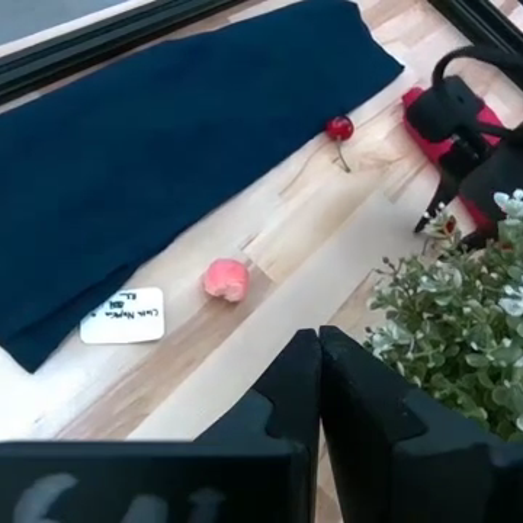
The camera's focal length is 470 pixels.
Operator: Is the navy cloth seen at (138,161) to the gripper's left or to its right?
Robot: left
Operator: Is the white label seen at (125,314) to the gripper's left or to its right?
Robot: left
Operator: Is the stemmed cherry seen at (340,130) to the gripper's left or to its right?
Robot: right
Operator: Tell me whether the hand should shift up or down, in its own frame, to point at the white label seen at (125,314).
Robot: down
